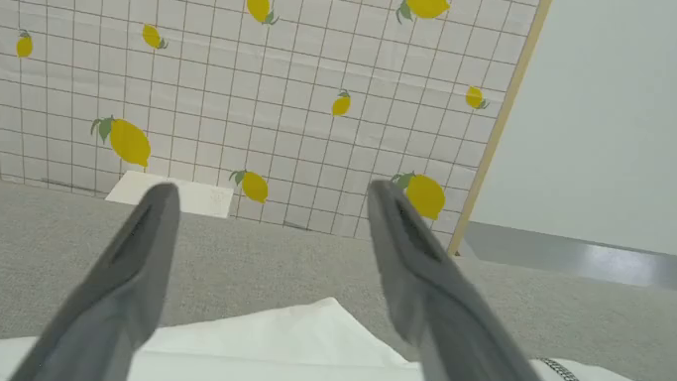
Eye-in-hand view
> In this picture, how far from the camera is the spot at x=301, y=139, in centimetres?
92.8 cm
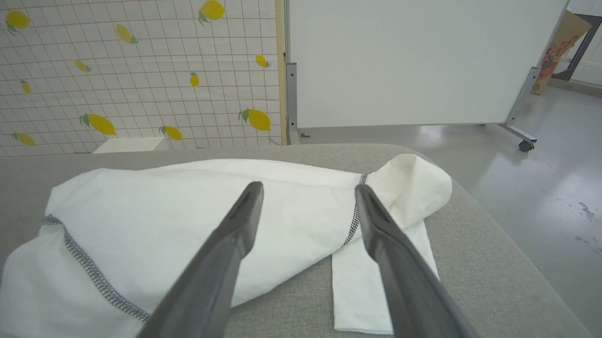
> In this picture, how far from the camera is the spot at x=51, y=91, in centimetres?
75.9 cm
